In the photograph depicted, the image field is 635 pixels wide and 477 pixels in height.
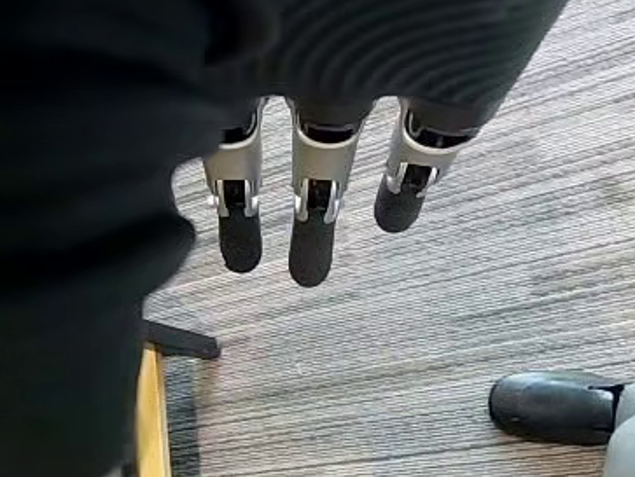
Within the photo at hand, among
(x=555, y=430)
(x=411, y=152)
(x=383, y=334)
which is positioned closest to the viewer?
(x=411, y=152)

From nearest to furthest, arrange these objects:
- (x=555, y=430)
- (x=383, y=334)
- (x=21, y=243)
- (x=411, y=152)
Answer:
1. (x=21, y=243)
2. (x=411, y=152)
3. (x=555, y=430)
4. (x=383, y=334)

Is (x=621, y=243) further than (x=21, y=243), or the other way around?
(x=621, y=243)

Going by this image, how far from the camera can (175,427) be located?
2.025 ft

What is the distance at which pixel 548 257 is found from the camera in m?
0.54

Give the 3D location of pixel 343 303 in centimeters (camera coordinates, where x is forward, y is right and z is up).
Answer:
(59.3, 2.9, -7.3)

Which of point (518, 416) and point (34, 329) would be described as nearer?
point (34, 329)

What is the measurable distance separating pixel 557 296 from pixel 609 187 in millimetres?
117

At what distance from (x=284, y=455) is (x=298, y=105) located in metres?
0.54

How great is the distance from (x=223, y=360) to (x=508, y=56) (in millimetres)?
584

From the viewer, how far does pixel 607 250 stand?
0.53 metres

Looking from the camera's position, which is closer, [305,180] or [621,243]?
[305,180]

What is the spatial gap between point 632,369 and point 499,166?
0.23 meters

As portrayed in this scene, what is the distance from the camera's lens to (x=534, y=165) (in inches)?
22.47

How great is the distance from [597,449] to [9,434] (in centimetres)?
55.4

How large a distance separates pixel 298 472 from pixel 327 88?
0.56m

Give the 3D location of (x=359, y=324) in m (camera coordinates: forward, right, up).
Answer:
(0.582, 0.046, -0.095)

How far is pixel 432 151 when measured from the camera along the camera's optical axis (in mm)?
133

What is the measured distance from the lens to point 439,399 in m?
0.54

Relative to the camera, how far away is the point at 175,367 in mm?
637

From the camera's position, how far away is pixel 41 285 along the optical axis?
0.150 feet

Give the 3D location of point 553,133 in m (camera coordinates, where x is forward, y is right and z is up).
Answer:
(0.574, 0.241, 0.106)

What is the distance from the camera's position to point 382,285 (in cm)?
58.5
